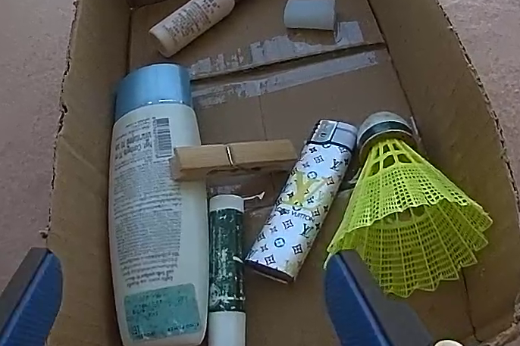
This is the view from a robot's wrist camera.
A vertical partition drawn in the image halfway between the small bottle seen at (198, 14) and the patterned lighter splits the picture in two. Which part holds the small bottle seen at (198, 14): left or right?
Left.
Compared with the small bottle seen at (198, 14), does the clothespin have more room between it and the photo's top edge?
Yes.
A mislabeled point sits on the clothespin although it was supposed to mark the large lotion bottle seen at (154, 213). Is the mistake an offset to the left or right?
Right.
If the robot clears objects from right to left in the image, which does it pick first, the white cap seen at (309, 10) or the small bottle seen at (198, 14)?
The white cap.
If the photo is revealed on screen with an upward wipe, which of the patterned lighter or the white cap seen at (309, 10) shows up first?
The patterned lighter.
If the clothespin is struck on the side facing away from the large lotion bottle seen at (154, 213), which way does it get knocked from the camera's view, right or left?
Left.
